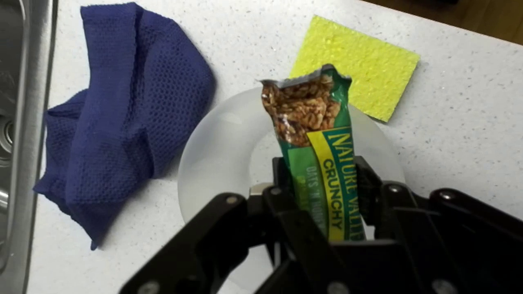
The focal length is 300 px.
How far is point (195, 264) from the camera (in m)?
0.09
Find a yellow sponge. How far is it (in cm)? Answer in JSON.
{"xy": [378, 63], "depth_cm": 30.1}
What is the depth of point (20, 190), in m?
0.42
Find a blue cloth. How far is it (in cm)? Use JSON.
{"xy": [120, 128], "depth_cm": 32.1}
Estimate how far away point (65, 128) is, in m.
0.35
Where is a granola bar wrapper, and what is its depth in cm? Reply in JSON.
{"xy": [305, 100], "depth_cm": 15.3}
